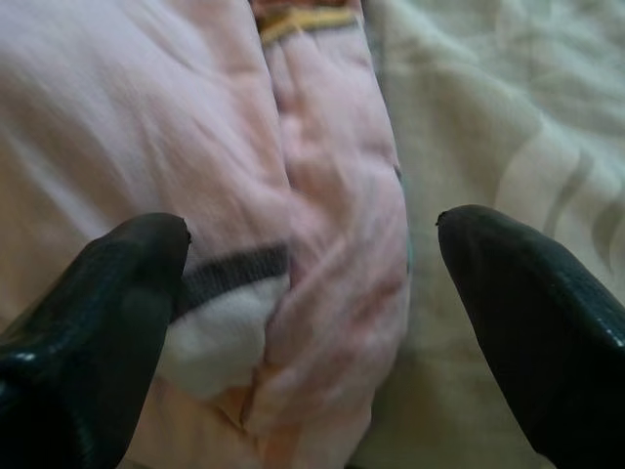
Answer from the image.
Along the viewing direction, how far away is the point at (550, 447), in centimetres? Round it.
Around 6 centimetres.
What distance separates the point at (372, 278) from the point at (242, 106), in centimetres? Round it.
Around 7 centimetres.
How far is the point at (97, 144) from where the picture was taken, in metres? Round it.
Around 0.09 metres.
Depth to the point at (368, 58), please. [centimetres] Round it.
Around 15 centimetres.
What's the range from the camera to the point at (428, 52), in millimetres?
Around 167 millimetres.
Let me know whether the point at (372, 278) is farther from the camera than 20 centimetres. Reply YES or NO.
NO.
